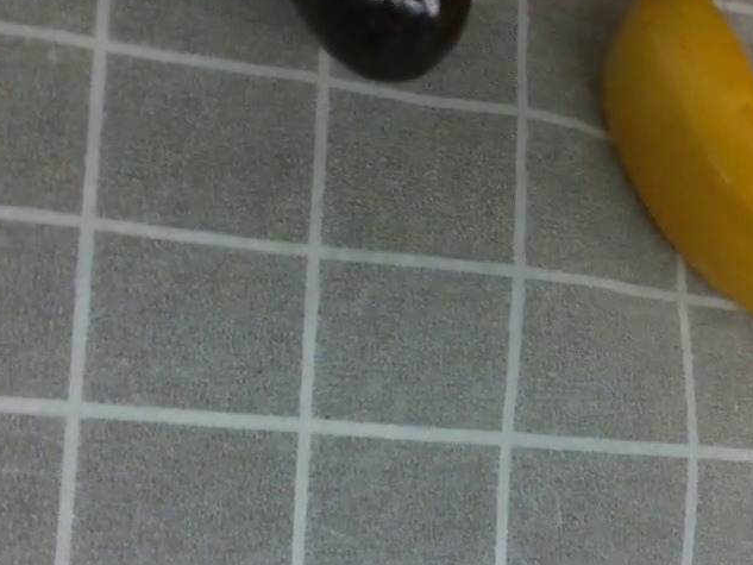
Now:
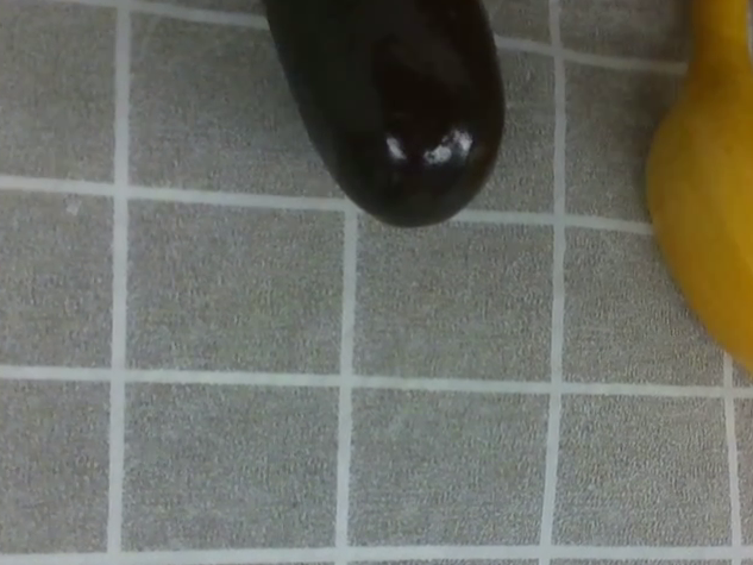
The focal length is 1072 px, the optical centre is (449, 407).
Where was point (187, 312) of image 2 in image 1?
[159, 170]
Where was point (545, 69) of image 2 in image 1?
out of view
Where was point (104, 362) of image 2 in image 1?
[74, 208]
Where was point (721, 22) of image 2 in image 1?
out of view
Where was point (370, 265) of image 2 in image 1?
[341, 138]
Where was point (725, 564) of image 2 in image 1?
[681, 462]
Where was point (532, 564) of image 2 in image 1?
[494, 451]
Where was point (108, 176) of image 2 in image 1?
[89, 29]
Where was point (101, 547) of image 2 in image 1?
[62, 395]
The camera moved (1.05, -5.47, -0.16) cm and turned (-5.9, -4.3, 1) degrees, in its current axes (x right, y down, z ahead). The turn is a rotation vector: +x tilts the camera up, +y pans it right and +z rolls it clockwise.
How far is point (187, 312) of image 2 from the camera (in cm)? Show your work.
Match in image 1: (159, 170)
Lens distortion: small
Without the rotation = (159, 170) rotated by (5.9, 4.3, -1) degrees = (232, 61)
Parallax in y = 61 - 312 = -251 px
Pixels from centre = 61 - 407 = -346 px
Depth = (focal length * move down - pixels from centre * move ahead) / parallax = (1072 * (-5.47) - (-346) * (-0.16)) / (-251) = (-5863.84 - 55.36) / (-251) = -5919.2 / (-251) = 23.6 cm
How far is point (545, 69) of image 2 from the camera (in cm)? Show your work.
Match in image 1: out of view, so can't triangulate
Depth by eye ~ 26.1 cm
